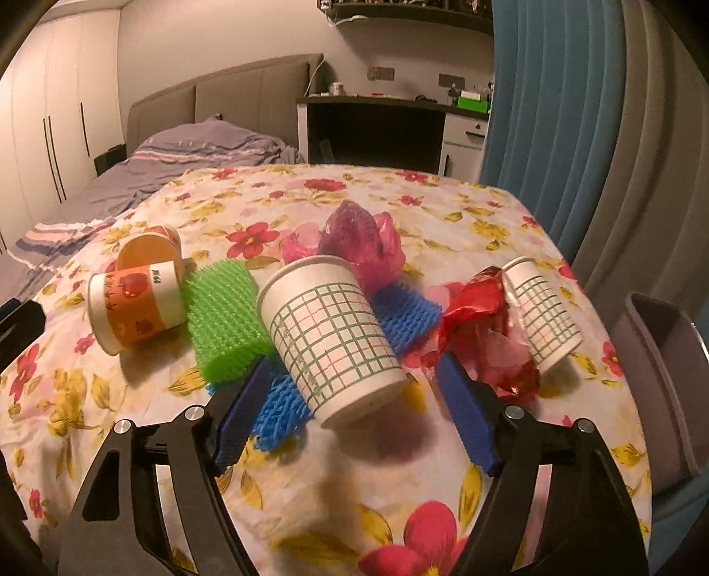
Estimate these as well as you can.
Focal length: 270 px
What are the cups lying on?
They are on a table covered with a floral cloth.
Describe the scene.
Paper cups, green and blue mesh netting, and crumpled pink and red wrapping lie on a table with a floral cloth. Dark gripper fingers with blue pads reach in from the bottom. Behind the table are a bed, a desk, white wardrobes and blue and grey curtains.
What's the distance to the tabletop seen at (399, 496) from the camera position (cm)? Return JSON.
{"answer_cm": 11.6}
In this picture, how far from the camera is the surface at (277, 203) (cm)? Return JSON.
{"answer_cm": 39.8}
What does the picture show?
A robot gripper faces a pile of paper cups, mesh netting and crumpled wrapping on a table in a bedroom.
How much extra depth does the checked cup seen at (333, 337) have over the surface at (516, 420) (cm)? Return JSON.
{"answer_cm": 6.0}
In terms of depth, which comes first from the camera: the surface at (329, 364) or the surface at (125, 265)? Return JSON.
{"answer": "surface at (329, 364)"}
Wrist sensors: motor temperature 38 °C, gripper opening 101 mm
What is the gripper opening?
101 mm
